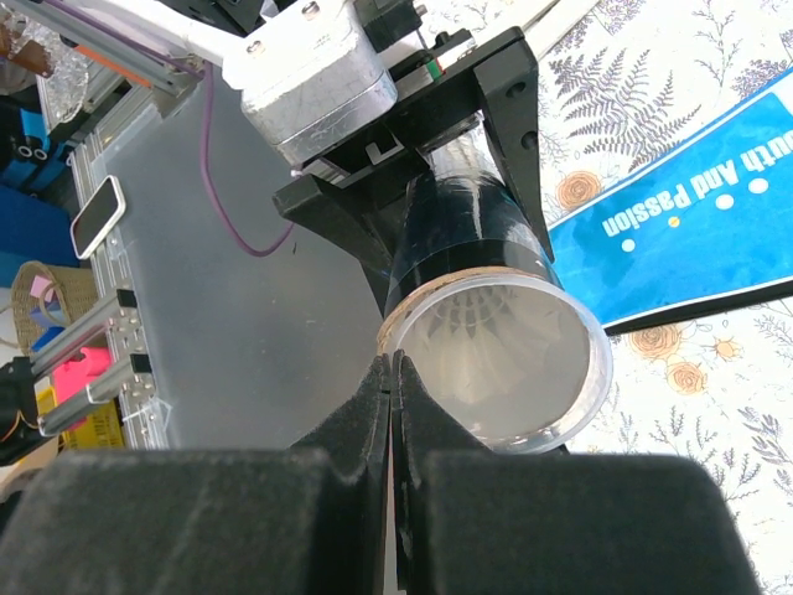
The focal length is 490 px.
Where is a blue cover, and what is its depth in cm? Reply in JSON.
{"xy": [695, 232], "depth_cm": 38.9}
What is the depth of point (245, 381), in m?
0.625
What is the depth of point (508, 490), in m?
0.032
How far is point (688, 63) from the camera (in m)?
0.422
